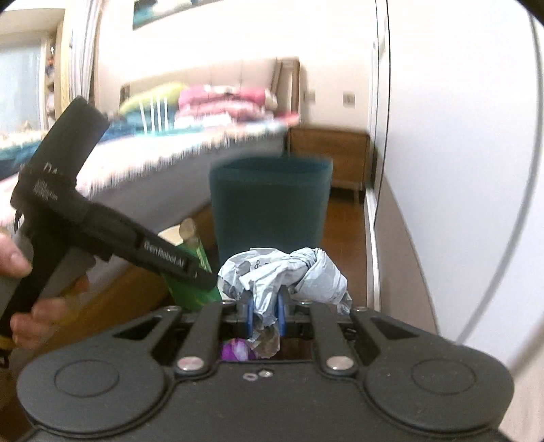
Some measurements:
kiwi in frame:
NO
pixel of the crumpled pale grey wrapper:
(x=289, y=272)
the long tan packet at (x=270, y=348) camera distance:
not in view
